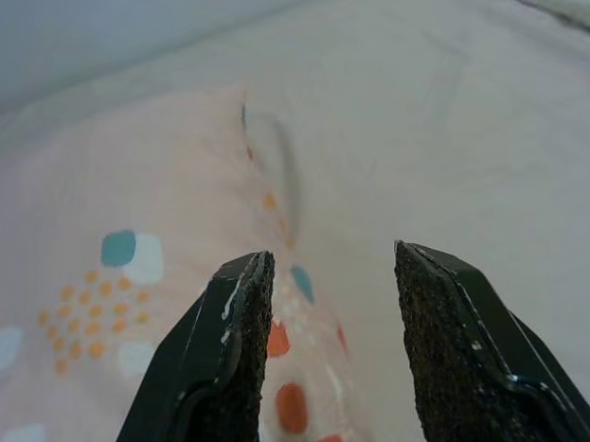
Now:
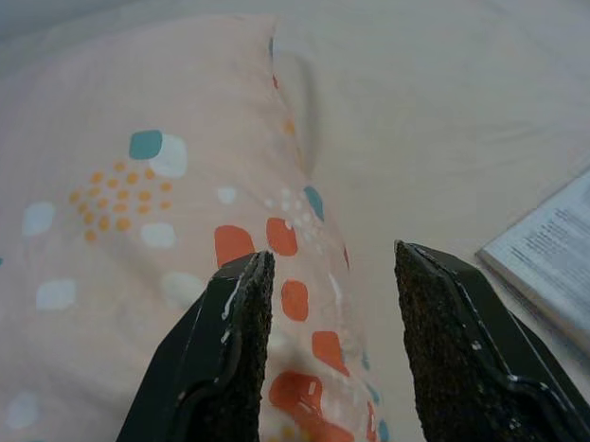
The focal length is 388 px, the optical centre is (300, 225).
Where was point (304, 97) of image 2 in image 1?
[282, 159]
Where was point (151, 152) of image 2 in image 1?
[124, 257]
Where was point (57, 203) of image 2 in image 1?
[23, 327]
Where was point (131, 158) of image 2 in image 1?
[103, 266]
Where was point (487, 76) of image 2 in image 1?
[460, 119]
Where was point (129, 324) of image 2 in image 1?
out of view
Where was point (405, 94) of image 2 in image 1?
[383, 145]
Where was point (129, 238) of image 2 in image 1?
[104, 364]
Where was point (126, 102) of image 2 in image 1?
[96, 200]
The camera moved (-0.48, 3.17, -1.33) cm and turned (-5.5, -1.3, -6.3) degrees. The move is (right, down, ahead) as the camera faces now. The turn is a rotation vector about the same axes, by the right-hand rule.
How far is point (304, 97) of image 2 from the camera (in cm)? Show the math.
Same point in image 1: (282, 159)
Lens distortion: small
Without the rotation = (282, 159) rotated by (5.5, 1.3, 6.3) degrees = (300, 119)
Disparity in y = 119 − 97 = 22 px
Pixels from centre = 119 − 225 = -106 px
Depth = (focal length × move down − pixels from centre × move ahead) / disparity = (388 × 3.17 − (-106) × (-1.33)) / 22 = (1229.96 − 140.98) / 22 = 1088.98 / 22 = 49.5 cm
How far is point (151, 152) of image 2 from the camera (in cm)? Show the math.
Same point in image 1: (124, 257)
Lens distortion: small
Without the rotation = (124, 257) rotated by (5.5, 1.3, 6.3) degrees = (134, 201)
Disparity in y = 201 − 152 = 49 px
Pixels from centre = 201 − 225 = -24 px
Depth = (focal length × move down − pixels from centre × move ahead) / disparity = (388 × 3.17 − (-24) × (-1.33)) / 49 = (1229.96 − 31.92) / 49 = 1198.04 / 49 = 24.4 cm
